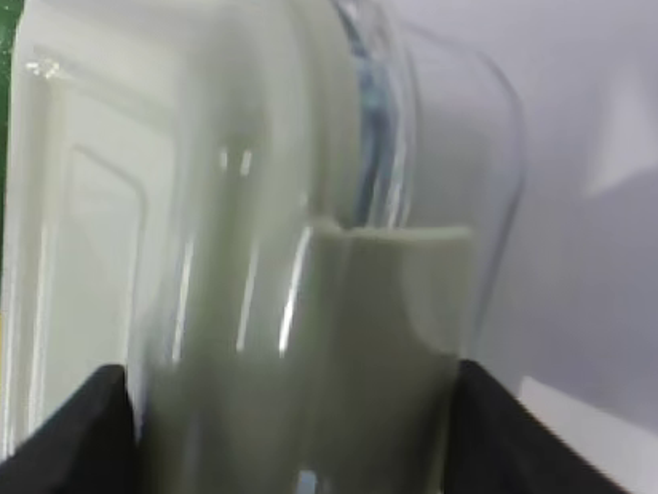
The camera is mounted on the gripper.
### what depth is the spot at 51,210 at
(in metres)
0.141m

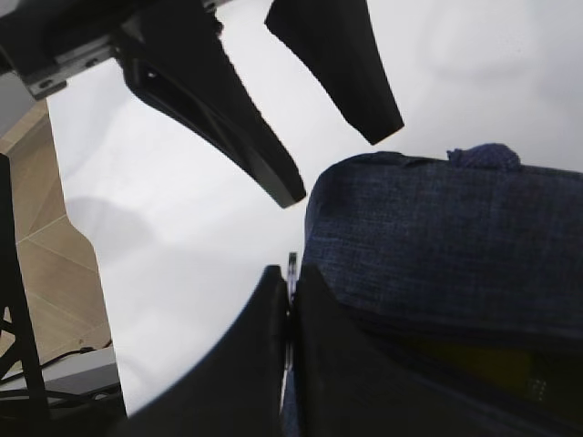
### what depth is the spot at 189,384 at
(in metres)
0.068m

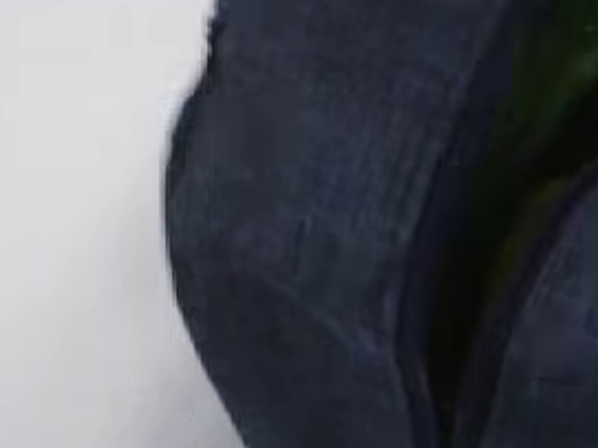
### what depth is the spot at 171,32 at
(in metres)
0.529m

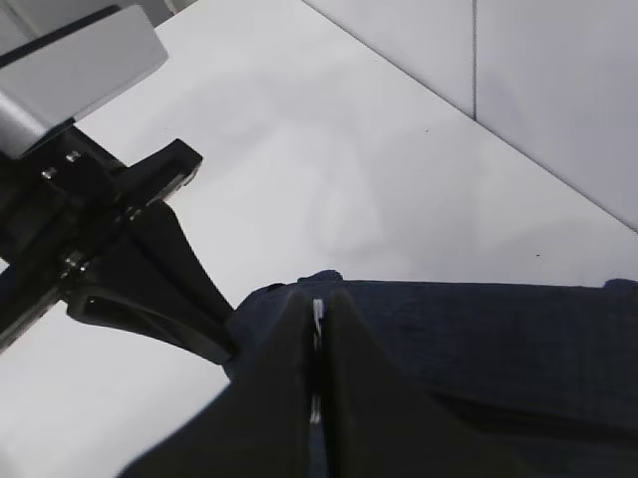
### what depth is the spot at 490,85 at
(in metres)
0.405m

